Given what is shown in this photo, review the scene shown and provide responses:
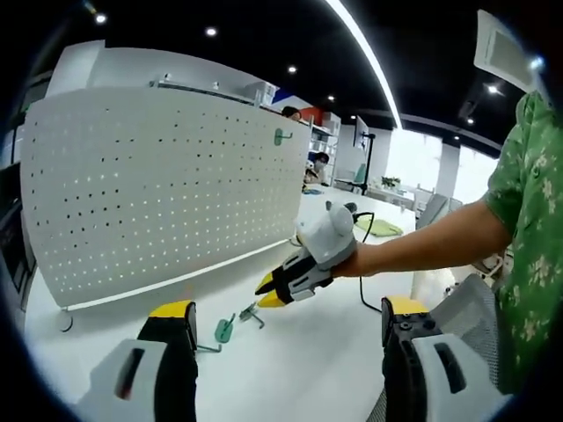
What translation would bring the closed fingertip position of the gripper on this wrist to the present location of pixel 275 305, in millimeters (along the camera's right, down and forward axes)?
(-13, 92, 146)

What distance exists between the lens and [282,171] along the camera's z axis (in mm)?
492

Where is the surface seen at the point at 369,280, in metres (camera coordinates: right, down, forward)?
(0.222, 0.172, 0.440)

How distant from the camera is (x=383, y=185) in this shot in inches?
136.96

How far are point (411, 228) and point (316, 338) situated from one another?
102.1cm

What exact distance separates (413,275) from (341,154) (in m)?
5.152

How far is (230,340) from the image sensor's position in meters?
0.232

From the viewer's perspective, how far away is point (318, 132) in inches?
162.10

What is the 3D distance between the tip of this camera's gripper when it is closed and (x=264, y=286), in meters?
0.190

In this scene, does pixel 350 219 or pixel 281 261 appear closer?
pixel 350 219

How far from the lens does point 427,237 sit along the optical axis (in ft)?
0.678

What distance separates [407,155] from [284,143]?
17.981 feet

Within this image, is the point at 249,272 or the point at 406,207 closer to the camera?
the point at 249,272

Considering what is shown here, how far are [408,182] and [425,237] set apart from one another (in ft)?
17.999

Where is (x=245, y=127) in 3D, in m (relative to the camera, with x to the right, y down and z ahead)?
(-0.085, -0.187, 0.356)

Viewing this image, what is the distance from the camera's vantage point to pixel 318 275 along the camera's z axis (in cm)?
25.0

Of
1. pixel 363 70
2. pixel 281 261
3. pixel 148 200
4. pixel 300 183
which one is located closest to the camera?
pixel 148 200

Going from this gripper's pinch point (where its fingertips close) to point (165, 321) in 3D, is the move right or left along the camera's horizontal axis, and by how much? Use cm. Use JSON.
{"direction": "left", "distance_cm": 5.9}

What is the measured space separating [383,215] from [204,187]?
3.830 ft

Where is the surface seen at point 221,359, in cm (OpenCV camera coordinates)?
(-9.2, 20.5, 19.5)

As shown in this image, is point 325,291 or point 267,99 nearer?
point 325,291

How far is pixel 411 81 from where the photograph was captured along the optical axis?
6.869 ft

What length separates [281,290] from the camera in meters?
0.269

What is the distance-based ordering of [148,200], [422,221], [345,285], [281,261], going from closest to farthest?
[148,200] → [345,285] → [281,261] → [422,221]

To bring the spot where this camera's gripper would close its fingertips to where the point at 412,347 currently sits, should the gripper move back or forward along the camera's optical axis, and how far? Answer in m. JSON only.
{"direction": "back", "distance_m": 0.076}

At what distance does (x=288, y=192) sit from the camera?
537 mm

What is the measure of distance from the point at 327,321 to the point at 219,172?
35.3 cm
